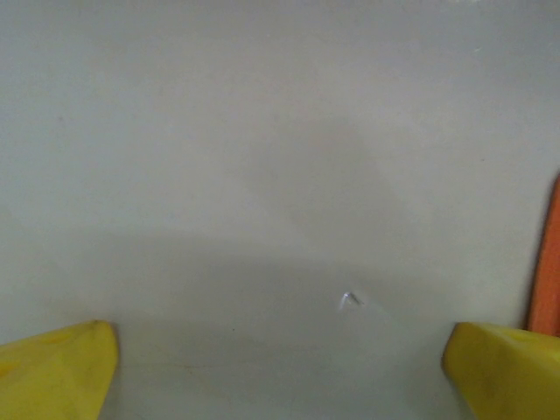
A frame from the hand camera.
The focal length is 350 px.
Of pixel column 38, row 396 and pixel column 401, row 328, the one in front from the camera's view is pixel column 38, row 396.
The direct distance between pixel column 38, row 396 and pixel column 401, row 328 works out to 3.2 in.
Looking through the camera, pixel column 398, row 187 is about 3.3 in away.
